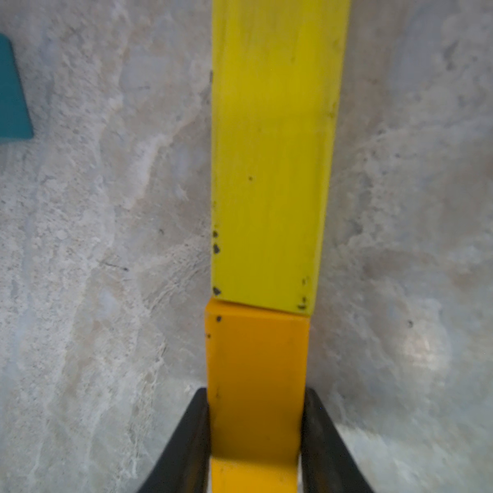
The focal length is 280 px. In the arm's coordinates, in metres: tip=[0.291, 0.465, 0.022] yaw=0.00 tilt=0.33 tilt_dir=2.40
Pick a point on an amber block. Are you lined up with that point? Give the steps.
Amber block: pixel (256, 354)
Spot straight below the gripper: (260, 403)
Offset right in the picture ≈ 0.002 m
Offset up in the picture ≈ 0.027 m
Picture right, in the arm's axes = (cos(yaw), sin(yaw)) = (cos(0.00), sin(0.00)) = (1.000, 0.000)
Picture up, in the arm's axes = (-sin(yaw), cos(yaw)) = (0.000, 1.000)
Move = offset right · picture right + offset up · picture up = 0.002 · (1.000, 0.000) + 0.027 · (0.000, 1.000) = (0.002, 0.027) m
Goal = tip + move = (0.291, 0.465) + (0.002, 0.027) = (0.293, 0.492) m
Length of the move = √(0.002² + 0.027²) = 0.027 m
Lined up (within 0.02 m)? 0.027 ≥ 0.02, so no
